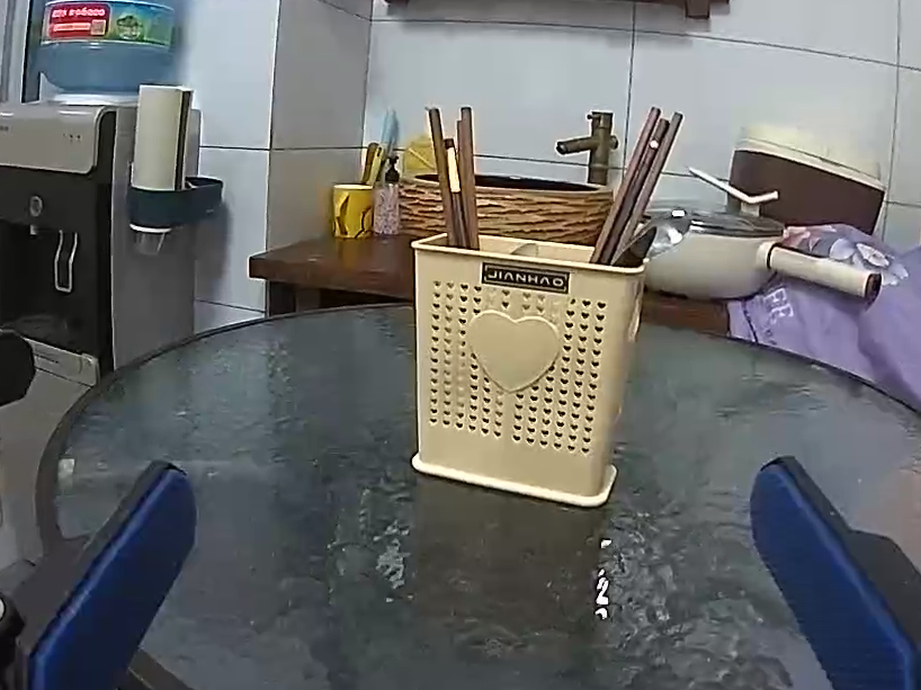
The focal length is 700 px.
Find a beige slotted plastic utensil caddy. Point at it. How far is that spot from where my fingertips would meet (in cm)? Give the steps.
Where the fingertips would meet: at (476, 454), depth: about 12.9 cm
Beige slotted plastic utensil caddy: at (524, 334), depth: about 41.5 cm
Ahead = object depth - fingertip depth = 41.5 - 12.9 = 28.6 cm
Right of the fingertips: about 3.1 cm
Down from the fingertips: about 0.6 cm
Distance = sqrt(ahead^2 + right^2 + down^2) = sqrt(28.6^2 + 3.1^2 + 0.6^2) = 28.8 cm
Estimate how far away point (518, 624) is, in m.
0.30
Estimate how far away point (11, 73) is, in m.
1.13
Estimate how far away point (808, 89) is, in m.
1.32
